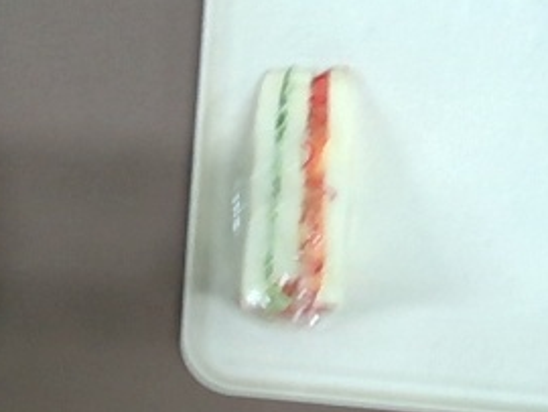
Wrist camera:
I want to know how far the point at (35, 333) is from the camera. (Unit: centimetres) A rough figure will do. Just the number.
49
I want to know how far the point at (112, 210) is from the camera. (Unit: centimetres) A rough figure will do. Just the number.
47
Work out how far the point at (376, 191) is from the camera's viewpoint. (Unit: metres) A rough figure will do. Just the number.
0.46
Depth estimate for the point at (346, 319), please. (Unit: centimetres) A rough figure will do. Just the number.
48
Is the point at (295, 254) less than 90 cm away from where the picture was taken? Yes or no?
yes
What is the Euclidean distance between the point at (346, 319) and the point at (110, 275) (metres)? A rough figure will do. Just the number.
0.15
